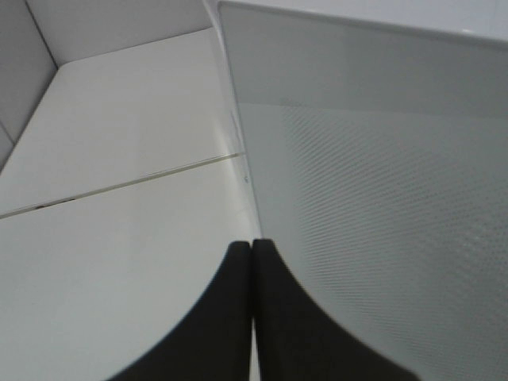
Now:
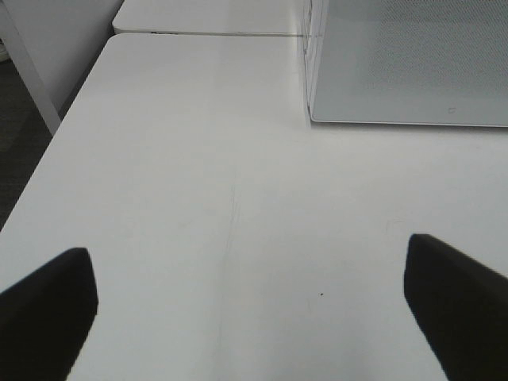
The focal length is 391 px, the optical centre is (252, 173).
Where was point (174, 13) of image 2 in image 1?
[69, 171]
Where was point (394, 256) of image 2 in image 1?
out of view
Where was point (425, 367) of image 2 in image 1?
out of view
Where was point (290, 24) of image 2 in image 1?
[219, 143]
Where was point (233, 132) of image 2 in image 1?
hidden
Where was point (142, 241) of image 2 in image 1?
out of view
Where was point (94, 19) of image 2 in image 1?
out of view
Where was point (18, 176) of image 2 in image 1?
out of view
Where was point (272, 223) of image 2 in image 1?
out of view
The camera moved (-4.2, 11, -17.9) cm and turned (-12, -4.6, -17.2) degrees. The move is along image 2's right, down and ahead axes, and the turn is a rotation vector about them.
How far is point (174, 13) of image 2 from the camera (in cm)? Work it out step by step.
In image 1: (69, 171)
Lens distortion: small
Corrected for the turn = (69, 171) rotated by (12, 4.6, 17.2) degrees = (121, 40)
Disparity in x = 121 - 174 = -53 px
Pixels from centre = 121 - 252 = -131 px
Depth = (focal length * move right - pixels from centre * move ahead) / disparity = (391 * (-4.2) - (-131) * (-17.9)) / (-53) = (-1642.2 - 2344.9) / (-53) = -3987.1 / (-53) = 75.2 cm
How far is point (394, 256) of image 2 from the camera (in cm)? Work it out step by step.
In image 1: out of view, so can't triangulate
Estimated depth ~ 39.8 cm
